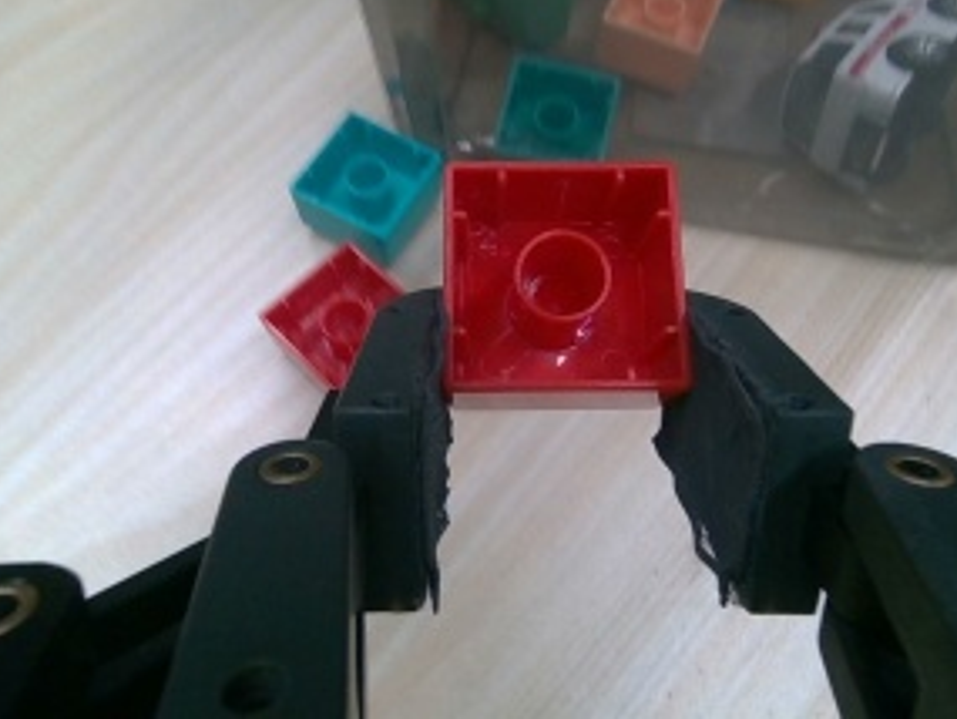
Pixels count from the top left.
Give your best guess for how wide the blue brick located at 364,189 is. (Unit: cm) No need to be exact. Return JSON.
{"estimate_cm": 4}
Checking: how far is the blue brick located at 364,189 from the toy car located at 874,72? (Unit: cm) No need to be exact. Return JSON.
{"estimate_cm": 13}
How far is the toy car from me, looking through this camera? (Unit: cm) No need to be exact. Return JSON.
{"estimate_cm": 15}
